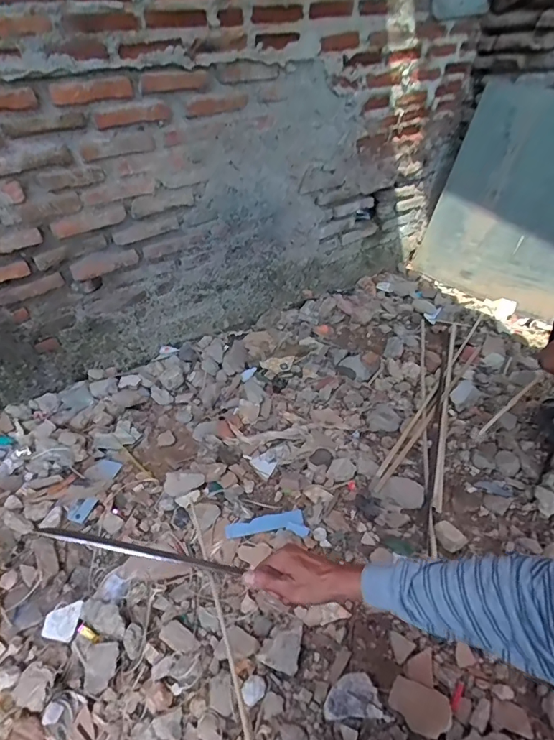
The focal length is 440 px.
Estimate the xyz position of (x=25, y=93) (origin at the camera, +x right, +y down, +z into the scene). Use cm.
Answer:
(-67.6, -74.4, 117.6)

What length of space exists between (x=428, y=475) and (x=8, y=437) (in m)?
1.307

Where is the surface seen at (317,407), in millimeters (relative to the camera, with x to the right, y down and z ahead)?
(138, 126, 1493)

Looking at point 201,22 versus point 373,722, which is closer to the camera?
point 373,722

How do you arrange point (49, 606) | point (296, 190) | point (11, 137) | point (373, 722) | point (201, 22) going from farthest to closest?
point (296, 190) > point (201, 22) > point (11, 137) > point (49, 606) > point (373, 722)

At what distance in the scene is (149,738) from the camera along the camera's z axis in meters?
0.802

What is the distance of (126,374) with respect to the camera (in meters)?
1.630

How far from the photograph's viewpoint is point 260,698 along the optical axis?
2.711ft

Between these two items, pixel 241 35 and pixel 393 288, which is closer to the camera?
pixel 241 35

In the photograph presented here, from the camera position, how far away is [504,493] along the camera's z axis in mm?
1211

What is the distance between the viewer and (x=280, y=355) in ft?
5.517

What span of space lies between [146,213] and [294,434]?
2.947ft

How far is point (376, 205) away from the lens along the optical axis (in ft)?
7.184

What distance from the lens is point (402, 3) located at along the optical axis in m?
1.885

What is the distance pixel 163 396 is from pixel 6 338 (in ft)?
1.731

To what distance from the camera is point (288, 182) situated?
5.710 feet

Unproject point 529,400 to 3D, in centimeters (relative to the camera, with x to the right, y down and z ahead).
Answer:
(87.2, 10.5, 151.3)

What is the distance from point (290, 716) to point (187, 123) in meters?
1.631

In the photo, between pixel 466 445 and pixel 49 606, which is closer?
pixel 49 606

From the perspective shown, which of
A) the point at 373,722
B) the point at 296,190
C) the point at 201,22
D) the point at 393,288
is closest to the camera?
the point at 373,722

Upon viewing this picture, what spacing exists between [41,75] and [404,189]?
66.64 inches

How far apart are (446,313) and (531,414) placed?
694 mm

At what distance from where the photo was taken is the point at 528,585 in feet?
1.491
